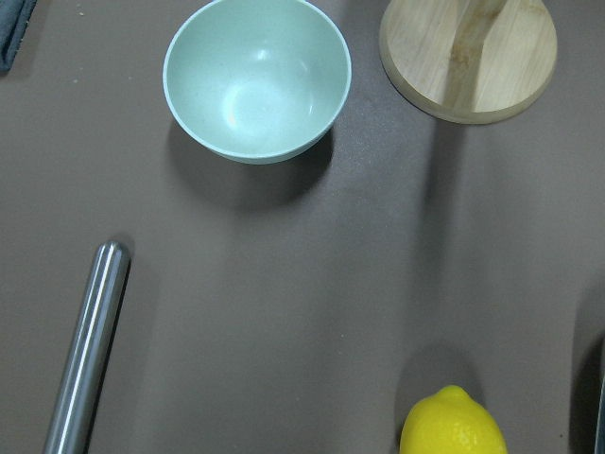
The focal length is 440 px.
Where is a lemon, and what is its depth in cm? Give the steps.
Location: (454, 427)
Edge pixels: (405, 419), (493, 419)
Apparent span = 493 − 405 = 88 px
Real span ≈ 5.3 cm
Depth = focal length × real span / apparent span = 440 × 5.3 / 88 = 26.5 cm
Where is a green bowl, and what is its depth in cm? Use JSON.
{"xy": [256, 79], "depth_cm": 36.6}
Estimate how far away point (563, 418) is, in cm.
30.6
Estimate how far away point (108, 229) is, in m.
0.343
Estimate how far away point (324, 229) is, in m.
0.341
